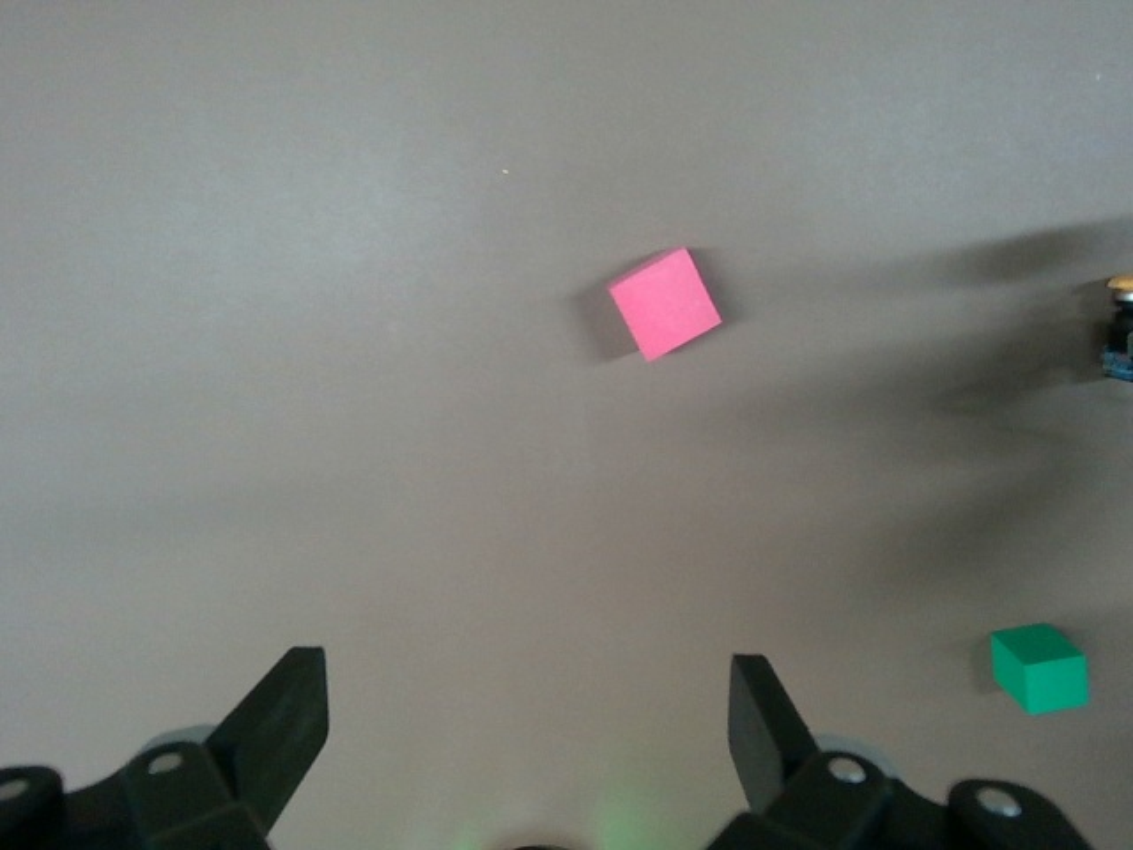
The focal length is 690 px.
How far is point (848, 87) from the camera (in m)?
0.49
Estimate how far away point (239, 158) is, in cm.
51.5
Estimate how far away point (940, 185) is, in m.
0.51
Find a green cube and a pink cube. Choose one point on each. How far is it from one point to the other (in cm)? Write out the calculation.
Green cube: at (1040, 668), depth ≈ 56.0 cm
Pink cube: at (662, 300), depth ≈ 47.9 cm
Difference in the image plane ≈ 43.1 cm
Depth difference = 56.0 - 47.9 = 8.1 cm
Total distance = √(difference in the image plane² + depth difference²) = √(43.1² + 8.1²) = 43.9 cm
